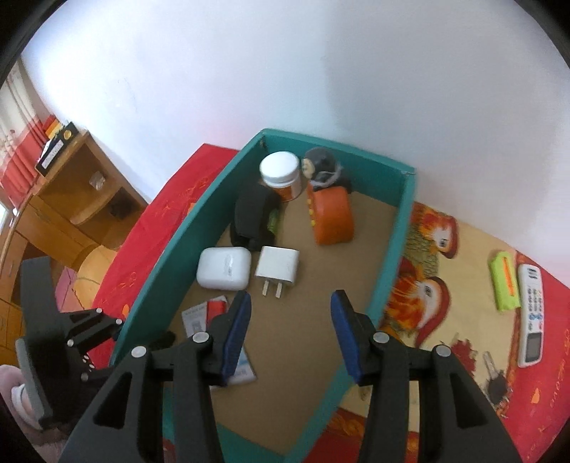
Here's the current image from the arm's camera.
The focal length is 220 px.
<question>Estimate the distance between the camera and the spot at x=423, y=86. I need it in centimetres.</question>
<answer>roughly 12.0 cm</answer>
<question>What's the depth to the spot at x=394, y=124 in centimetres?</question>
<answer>roughly 16.6 cm</answer>
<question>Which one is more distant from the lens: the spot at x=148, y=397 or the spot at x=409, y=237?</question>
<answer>the spot at x=409, y=237</answer>
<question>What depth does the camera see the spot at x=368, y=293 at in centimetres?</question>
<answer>roughly 18.9 cm</answer>
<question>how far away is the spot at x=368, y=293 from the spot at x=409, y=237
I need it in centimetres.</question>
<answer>roughly 7.8 cm</answer>
